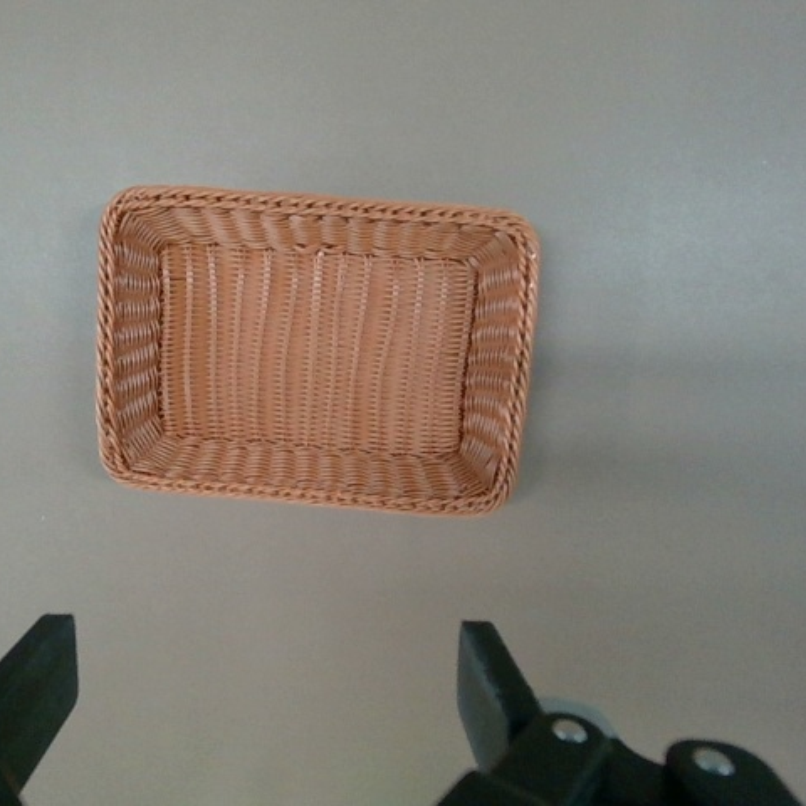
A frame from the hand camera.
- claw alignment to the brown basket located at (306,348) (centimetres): right: 0.7 / up: 8.0
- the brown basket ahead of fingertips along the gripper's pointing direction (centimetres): 42.5
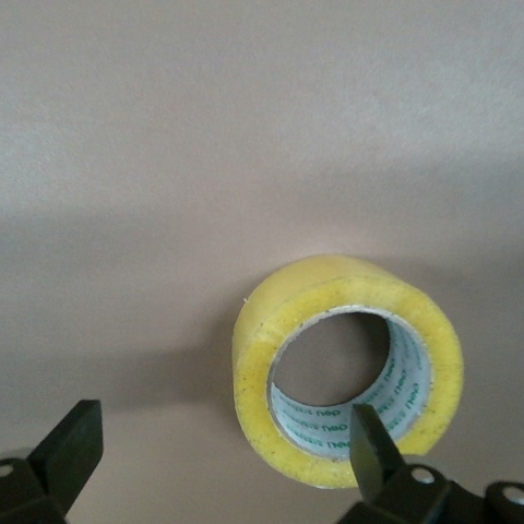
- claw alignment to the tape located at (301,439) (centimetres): right: 3.4 / down: 2.5
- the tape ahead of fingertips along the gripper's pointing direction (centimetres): 3.8
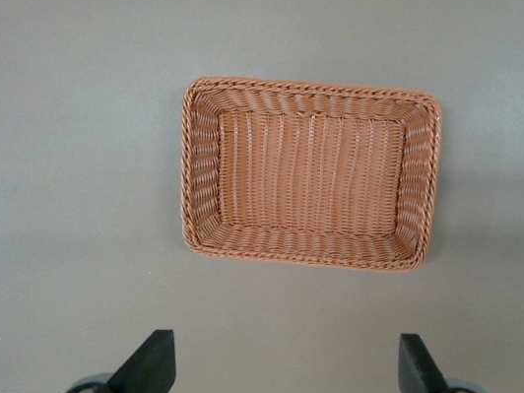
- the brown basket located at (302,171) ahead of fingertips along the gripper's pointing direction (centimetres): 42.2
